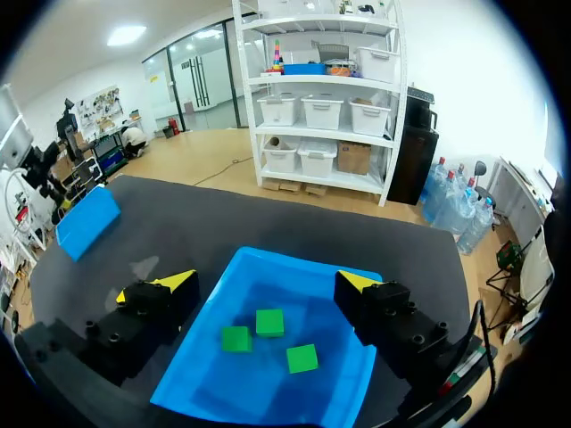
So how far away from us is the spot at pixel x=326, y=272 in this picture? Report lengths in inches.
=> 7.3 inches
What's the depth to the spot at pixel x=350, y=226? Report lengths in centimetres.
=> 32.1 centimetres
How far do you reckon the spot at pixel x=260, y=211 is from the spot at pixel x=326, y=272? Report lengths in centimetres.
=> 21.6 centimetres
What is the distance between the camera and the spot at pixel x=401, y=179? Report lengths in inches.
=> 48.8 inches
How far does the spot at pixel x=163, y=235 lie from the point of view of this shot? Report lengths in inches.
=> 13.6 inches
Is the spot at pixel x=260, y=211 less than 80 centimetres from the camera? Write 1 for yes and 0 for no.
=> 1
